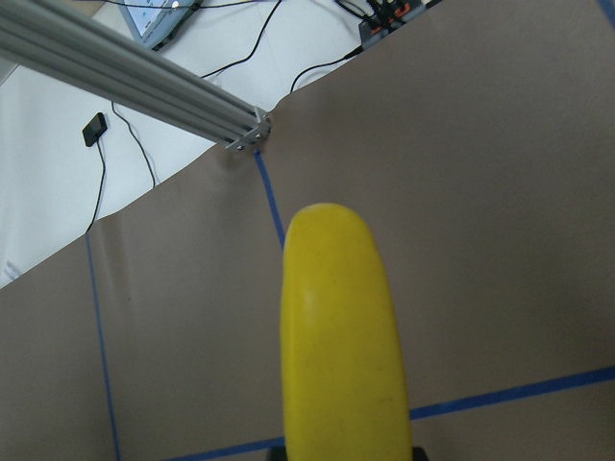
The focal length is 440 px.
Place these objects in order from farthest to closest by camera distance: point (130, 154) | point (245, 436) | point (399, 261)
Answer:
point (130, 154) > point (245, 436) > point (399, 261)

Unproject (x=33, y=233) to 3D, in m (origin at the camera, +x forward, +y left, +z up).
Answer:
(1.128, 0.700, -0.013)

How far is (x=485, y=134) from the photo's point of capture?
0.432 metres

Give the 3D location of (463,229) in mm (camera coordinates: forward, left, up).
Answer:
(434, -153, 0)

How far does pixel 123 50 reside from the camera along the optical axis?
408 millimetres

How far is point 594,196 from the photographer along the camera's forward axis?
14.83 inches

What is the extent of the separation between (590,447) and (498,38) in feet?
1.233

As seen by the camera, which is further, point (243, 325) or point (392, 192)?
point (243, 325)

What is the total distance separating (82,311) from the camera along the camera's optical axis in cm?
78.1

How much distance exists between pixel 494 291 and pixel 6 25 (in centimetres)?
46.1

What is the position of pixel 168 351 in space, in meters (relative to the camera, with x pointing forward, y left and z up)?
(0.647, 0.203, -0.179)

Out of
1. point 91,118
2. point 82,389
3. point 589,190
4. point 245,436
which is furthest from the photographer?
point 91,118

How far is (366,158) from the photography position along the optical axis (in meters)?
0.501

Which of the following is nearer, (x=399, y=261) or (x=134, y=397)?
(x=399, y=261)

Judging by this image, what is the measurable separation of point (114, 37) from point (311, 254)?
0.355 metres

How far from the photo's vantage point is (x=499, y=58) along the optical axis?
0.433 metres

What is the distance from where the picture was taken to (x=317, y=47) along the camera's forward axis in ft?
2.259

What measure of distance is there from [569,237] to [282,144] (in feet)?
1.117

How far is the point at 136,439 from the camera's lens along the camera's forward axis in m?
0.665

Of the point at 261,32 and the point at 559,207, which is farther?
the point at 261,32

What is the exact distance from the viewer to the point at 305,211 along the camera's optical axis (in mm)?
165

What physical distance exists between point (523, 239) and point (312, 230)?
319 mm

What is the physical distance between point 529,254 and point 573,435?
15.4 centimetres
